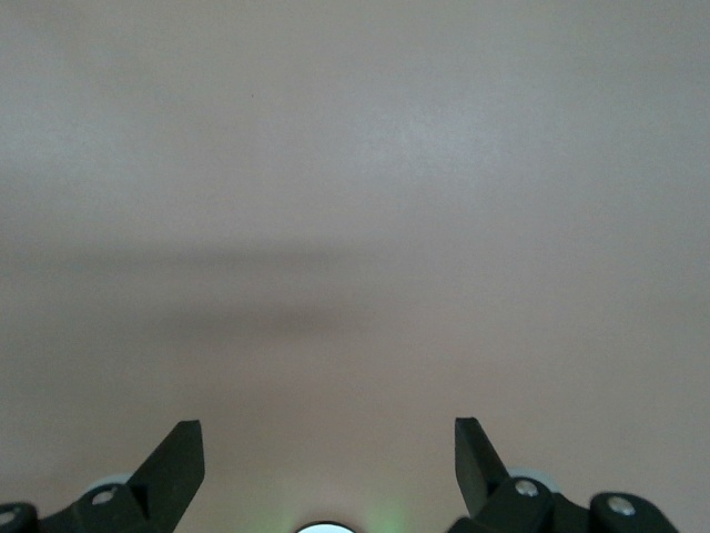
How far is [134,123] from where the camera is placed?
59.1 centimetres

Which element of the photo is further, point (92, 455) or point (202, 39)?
point (92, 455)

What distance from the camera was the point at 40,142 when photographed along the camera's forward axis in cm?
59.7

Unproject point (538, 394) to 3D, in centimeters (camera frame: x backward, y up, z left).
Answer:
(-66.7, -19.8, -28.3)

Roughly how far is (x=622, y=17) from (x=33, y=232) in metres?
0.869

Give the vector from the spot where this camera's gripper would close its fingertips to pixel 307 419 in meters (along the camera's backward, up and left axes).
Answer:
(-0.516, -0.179, 0.068)

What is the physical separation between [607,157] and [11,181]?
2.769ft

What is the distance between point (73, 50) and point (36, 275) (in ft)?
1.069

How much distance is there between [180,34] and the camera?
1.862ft

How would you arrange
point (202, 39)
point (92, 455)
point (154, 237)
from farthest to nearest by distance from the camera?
point (92, 455)
point (154, 237)
point (202, 39)

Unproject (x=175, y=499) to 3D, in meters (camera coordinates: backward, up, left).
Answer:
(-0.131, -0.071, 0.056)

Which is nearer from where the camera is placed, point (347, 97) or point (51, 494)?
point (347, 97)

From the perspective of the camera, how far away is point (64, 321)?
648 millimetres

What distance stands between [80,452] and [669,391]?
943mm

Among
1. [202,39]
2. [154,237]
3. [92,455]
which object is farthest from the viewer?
[92,455]

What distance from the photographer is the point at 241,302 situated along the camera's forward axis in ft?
2.106

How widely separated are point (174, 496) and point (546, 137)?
24.08 inches

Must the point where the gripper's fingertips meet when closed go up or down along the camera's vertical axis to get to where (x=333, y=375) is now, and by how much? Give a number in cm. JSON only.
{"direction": "down", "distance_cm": 10.7}

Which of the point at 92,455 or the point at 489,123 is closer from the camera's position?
the point at 489,123

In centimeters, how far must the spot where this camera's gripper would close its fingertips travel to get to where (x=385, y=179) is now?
48.0

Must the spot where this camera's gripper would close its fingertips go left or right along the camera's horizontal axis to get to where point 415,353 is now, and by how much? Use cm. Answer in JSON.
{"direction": "right", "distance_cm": 9.9}

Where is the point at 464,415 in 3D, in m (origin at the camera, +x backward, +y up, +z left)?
(-0.675, -0.233, -0.168)

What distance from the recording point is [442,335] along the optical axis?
650mm

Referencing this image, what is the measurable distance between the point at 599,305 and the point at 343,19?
546mm

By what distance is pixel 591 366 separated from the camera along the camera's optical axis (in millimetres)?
658

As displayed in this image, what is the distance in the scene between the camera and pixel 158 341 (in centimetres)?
65.4

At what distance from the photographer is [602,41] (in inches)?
22.18
